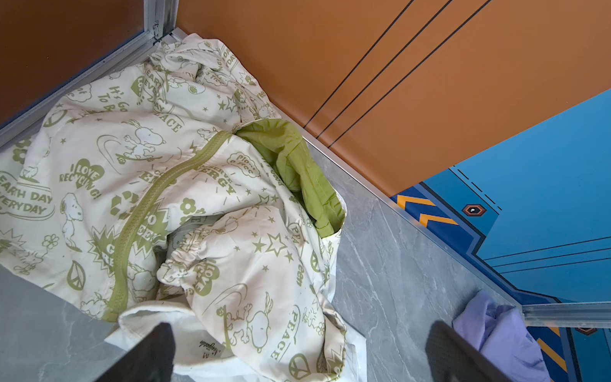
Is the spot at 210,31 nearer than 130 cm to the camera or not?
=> yes
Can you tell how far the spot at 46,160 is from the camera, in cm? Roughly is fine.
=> 30 cm
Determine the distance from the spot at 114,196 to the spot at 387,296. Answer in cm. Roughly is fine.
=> 49 cm
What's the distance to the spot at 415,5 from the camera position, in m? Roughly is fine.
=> 0.36 m
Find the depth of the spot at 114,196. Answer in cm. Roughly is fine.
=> 28 cm
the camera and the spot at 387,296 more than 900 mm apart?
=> no
